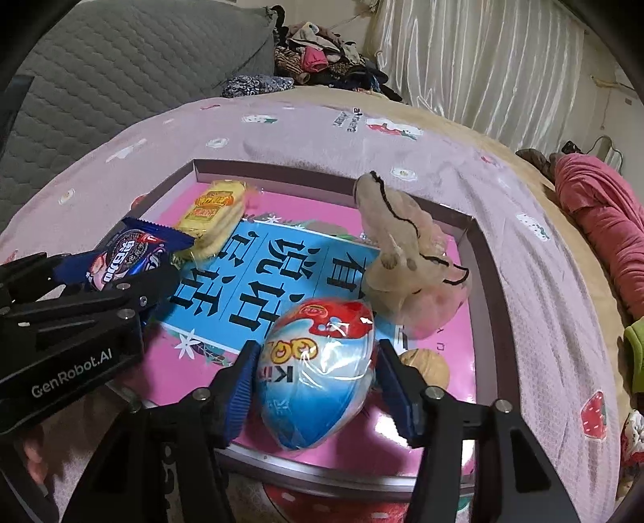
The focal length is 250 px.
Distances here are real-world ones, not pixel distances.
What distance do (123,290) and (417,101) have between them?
2369 millimetres

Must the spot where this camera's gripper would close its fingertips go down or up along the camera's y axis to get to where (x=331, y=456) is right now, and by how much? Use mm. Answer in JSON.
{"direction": "down", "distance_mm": 50}

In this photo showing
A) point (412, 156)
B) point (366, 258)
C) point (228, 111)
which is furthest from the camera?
point (228, 111)

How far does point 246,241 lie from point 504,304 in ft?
0.66

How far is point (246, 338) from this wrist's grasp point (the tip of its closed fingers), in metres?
0.04

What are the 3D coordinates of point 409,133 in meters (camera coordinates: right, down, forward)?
(0.206, -0.338, 0.467)

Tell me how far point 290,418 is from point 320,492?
0.04 meters

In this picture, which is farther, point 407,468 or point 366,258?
point 366,258

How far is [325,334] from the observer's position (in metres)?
0.09

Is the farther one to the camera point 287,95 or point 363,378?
point 287,95

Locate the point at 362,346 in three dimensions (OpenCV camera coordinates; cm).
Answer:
(1.6, 2.4, 8.9)

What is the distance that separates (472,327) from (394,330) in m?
0.07

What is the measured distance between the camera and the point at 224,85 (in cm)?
75.6

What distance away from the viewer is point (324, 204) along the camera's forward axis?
22.9 centimetres

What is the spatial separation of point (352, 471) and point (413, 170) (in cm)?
34.0

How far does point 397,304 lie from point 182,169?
0.24 meters

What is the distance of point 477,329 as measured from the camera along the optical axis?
0.498 ft

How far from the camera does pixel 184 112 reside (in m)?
0.45

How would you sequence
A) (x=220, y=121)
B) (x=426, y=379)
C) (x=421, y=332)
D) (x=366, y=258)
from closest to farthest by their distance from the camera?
(x=426, y=379) → (x=421, y=332) → (x=366, y=258) → (x=220, y=121)

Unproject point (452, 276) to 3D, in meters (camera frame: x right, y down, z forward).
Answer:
(0.087, -0.003, 0.146)

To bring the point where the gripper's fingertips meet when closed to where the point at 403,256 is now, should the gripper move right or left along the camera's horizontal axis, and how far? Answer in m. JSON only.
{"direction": "right", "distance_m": 0.041}

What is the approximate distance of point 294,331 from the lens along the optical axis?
91mm

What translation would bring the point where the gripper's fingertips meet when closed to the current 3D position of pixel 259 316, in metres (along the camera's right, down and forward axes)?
(-0.038, -0.015, 0.019)

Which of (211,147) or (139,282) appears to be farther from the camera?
(211,147)

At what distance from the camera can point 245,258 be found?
177mm

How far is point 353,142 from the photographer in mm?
347

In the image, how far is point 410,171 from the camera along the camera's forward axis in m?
0.29
